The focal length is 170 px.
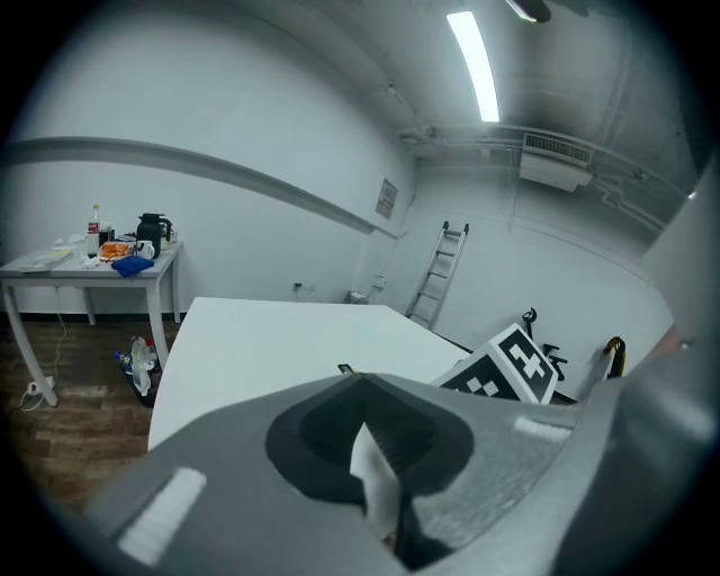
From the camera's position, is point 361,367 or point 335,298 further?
point 335,298

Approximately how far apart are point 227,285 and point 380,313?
5.472 ft

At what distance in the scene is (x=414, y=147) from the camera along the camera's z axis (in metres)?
2.386

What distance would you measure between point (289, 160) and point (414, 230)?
2.329m

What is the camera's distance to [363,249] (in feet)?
9.052

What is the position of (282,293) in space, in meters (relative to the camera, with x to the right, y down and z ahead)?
(-0.995, 0.060, 2.023)

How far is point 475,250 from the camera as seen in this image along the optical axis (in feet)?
7.657

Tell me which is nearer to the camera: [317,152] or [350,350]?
[350,350]

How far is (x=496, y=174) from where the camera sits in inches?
80.78

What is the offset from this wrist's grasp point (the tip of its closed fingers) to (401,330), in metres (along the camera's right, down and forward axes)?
(0.160, 0.127, 0.599)

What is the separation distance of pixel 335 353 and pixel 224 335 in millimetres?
278

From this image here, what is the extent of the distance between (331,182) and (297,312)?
72.97 inches

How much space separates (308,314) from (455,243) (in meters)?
2.694

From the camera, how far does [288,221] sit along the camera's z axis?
5.848 feet

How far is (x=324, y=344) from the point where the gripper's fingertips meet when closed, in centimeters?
36.8

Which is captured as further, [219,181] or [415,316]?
[415,316]

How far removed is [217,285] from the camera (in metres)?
1.450

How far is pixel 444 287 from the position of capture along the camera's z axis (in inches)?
98.89

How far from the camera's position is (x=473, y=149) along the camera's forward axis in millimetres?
2027

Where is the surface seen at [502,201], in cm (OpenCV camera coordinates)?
(220.6, -136.3, 205.1)

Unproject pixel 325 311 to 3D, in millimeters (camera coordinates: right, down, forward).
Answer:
(-149, 93, 682)

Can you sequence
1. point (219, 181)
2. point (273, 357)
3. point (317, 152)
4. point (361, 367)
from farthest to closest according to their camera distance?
point (317, 152)
point (219, 181)
point (361, 367)
point (273, 357)

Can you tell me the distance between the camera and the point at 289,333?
44.4 centimetres

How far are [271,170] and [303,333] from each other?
1.706 meters

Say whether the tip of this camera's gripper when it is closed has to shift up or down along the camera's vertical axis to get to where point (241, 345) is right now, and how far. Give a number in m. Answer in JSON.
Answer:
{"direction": "down", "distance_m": 0.076}

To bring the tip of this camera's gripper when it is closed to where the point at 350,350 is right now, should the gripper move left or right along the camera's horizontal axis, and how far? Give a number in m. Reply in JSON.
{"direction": "left", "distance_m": 0.040}

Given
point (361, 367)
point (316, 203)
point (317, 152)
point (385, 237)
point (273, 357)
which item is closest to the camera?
point (273, 357)
